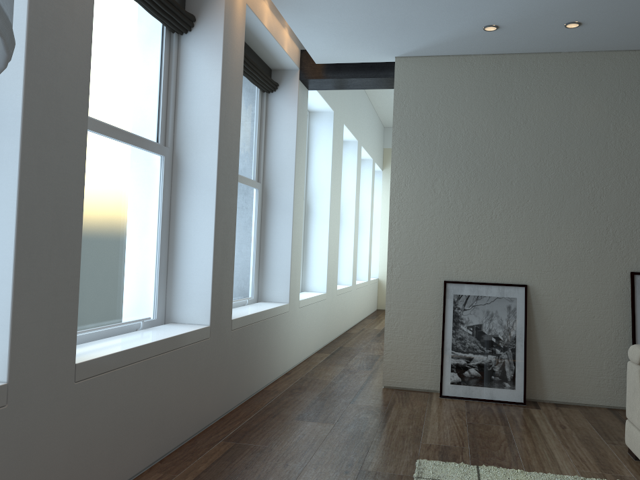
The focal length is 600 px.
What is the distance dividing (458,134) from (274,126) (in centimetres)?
183

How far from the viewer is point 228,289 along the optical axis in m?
4.25

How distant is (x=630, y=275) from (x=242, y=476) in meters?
3.62

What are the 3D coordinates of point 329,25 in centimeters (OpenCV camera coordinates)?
(8, -171, 475)

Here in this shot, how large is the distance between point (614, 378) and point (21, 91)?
189 inches

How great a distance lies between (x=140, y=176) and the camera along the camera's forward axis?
365 centimetres

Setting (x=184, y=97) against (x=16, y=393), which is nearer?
(x=16, y=393)

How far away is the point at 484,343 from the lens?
5088 mm

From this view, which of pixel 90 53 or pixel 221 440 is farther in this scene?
pixel 221 440

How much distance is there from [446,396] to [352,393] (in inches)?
31.2

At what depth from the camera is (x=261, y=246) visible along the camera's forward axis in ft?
19.5

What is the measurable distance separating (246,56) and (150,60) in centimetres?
138

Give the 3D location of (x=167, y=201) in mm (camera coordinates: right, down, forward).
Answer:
(-1022, -257, 3996)

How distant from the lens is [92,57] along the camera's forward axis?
320 cm

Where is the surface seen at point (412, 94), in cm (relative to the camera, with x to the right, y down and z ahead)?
(84, -131, 538)

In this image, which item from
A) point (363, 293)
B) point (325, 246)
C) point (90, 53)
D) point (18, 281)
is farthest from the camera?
point (363, 293)

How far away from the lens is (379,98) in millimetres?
10562

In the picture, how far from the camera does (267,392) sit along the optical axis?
502cm

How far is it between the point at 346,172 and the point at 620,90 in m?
5.08

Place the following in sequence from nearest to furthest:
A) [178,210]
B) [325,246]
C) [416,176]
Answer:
[178,210], [416,176], [325,246]

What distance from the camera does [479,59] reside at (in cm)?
526

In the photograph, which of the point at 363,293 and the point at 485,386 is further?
the point at 363,293

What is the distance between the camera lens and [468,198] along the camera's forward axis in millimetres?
5250
